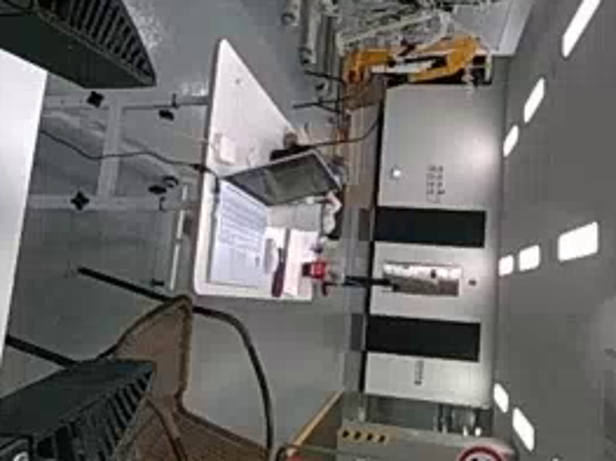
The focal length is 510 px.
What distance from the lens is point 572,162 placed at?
528.0 centimetres

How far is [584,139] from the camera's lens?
4951 mm

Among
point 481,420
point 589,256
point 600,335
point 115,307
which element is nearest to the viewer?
point 115,307

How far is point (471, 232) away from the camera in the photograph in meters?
9.634

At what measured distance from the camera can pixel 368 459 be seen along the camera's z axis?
23.911ft

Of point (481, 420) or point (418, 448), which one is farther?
point (481, 420)

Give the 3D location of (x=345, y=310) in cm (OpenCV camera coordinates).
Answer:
(62.5, 130.1, 834.5)

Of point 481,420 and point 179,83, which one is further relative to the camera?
point 481,420

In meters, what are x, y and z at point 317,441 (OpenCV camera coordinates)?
(0.127, 2.648, 6.430)

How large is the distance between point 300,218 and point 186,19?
4.805 ft

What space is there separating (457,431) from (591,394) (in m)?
5.112

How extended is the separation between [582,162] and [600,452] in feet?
8.904

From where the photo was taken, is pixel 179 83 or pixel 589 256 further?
pixel 589 256

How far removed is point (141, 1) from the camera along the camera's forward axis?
2121 mm

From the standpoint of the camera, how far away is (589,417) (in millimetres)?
4309

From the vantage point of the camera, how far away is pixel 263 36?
137.73 inches

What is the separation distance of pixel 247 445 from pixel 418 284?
27.229 ft

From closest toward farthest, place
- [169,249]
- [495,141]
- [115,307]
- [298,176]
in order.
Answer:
[298,176]
[115,307]
[169,249]
[495,141]

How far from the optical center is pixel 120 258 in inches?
82.30

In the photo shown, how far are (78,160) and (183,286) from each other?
0.995m

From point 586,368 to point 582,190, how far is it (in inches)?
68.29

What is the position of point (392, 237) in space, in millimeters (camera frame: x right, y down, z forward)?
(1669, 135, 9947)

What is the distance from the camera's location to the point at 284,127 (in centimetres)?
170.1
